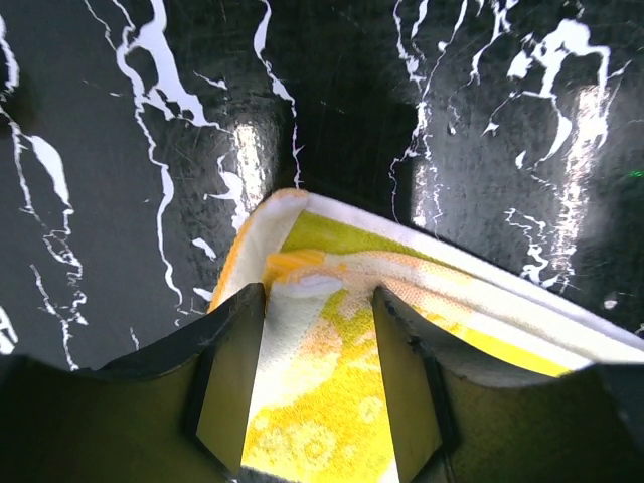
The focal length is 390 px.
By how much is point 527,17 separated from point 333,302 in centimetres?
11.2

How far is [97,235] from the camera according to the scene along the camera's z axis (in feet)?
0.521

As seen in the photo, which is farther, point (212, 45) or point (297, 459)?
point (297, 459)

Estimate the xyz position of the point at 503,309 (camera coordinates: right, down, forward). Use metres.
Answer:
(0.070, 0.025, 0.151)

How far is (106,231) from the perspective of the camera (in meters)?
0.158

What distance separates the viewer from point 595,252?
5.89 inches

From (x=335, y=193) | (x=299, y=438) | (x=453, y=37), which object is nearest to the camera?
(x=453, y=37)

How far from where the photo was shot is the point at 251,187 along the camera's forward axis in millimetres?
147

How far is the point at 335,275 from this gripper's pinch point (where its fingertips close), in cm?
1.2

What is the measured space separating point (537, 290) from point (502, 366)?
95 millimetres

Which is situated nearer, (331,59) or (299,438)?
(331,59)

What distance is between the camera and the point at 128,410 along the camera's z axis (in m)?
0.049

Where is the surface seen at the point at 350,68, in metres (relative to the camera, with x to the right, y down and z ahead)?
(0.009, -0.058, 0.128)

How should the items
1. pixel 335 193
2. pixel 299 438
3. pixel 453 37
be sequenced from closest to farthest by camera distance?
pixel 453 37, pixel 335 193, pixel 299 438

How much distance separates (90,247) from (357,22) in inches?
5.29

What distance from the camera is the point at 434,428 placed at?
0.073 m

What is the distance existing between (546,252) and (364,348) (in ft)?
0.263

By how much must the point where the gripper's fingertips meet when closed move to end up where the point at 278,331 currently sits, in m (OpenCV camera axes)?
(-0.016, 0.014, 0.002)

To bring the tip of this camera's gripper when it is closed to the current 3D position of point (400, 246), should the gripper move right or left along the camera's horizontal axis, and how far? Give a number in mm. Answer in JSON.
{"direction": "right", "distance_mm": 31}

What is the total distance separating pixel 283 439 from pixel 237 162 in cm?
12.0

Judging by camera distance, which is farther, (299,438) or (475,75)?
(299,438)

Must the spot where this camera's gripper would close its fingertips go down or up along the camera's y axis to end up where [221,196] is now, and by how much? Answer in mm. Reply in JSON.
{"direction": "up", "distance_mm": 38}

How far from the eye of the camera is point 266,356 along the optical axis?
155 millimetres

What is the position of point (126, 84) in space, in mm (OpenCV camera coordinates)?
(-68, -55, 134)

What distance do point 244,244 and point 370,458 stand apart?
11.4 centimetres

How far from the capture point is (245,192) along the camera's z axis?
0.148 m

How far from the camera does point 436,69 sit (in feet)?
0.415
